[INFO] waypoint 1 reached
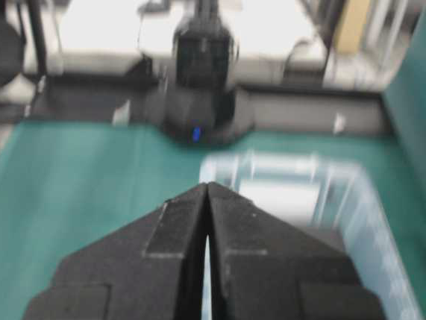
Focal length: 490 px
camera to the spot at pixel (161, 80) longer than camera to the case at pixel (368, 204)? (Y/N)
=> Y.
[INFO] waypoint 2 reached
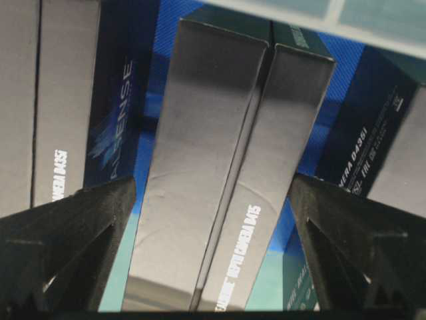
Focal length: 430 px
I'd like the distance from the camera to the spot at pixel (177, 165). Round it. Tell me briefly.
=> Close to 16 cm.
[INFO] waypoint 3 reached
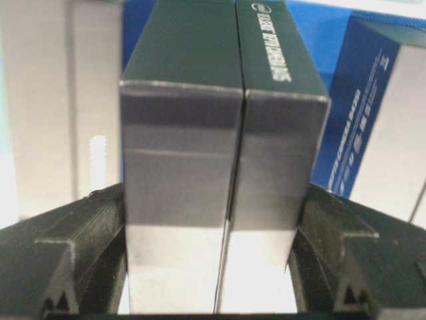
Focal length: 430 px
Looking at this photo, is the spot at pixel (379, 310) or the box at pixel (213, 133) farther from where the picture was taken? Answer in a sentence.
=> The box at pixel (213, 133) sits farther back.
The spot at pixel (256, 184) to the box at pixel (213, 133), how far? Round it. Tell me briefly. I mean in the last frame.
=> Roughly 2 cm.
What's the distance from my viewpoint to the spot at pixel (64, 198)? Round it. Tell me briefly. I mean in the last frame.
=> 21 cm from the camera.
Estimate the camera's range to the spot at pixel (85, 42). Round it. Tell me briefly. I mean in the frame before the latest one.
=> Approximately 15 cm.
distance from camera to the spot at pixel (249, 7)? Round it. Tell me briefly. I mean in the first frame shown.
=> Looks like 139 cm.
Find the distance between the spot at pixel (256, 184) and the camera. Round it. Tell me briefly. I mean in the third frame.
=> Around 12 cm.
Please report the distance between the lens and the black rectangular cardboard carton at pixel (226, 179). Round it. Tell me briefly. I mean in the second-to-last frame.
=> About 16 cm.
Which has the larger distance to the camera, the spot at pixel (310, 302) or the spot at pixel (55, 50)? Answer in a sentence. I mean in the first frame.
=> The spot at pixel (55, 50) is further.
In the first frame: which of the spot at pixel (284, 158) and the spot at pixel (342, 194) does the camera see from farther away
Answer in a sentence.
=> I think the spot at pixel (284, 158).
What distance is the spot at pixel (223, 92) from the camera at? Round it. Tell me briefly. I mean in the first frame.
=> 78 cm from the camera.
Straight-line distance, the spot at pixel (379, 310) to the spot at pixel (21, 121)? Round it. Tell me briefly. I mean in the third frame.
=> approx 17 cm
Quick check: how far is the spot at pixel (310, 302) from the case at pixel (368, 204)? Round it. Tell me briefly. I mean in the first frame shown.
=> About 47 cm, straight-line.
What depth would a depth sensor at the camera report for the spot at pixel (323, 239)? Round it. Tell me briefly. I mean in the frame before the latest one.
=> Roughly 13 cm from the viewpoint.
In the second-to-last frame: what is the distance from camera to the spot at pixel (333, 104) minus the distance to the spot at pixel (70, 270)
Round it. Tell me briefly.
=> 11 cm behind.
